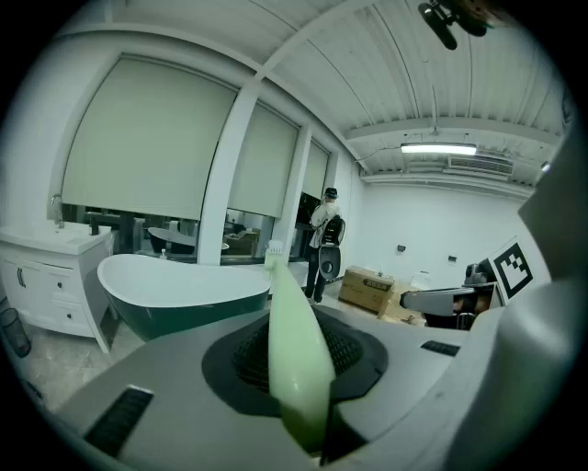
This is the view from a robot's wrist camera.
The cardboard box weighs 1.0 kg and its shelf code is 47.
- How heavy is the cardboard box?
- 1.0 kg
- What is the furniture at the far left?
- A white sink vanity
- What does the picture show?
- A fisheye view of a white room with a green and white bathtub, a white vanity, cardboard boxes and a person standing near the windows.
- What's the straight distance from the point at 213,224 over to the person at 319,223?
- 1.25m
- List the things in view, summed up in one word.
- Furnishings
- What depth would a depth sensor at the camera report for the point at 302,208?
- 2.37m
